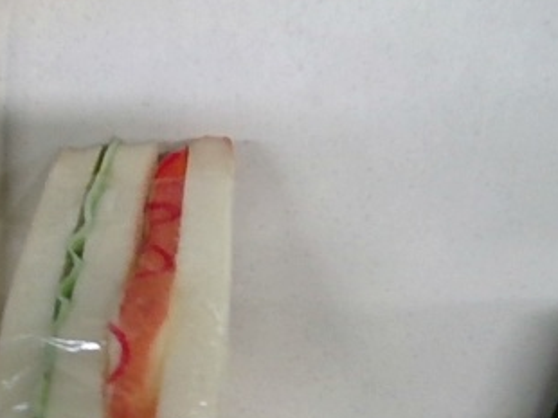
How far is the cream tray at pixel (398, 197) from me, looking through this camera? Answer in inches. Just the number. 8.0
I want to know how far the sandwich at pixel (110, 413) is from the camera. Answer in inches. Just the number. 4.9
Let me know the depth of point (220, 222). Answer in inches. Just the number. 6.1
the depth at point (555, 155)? Answer in inches. Just the number. 8.2
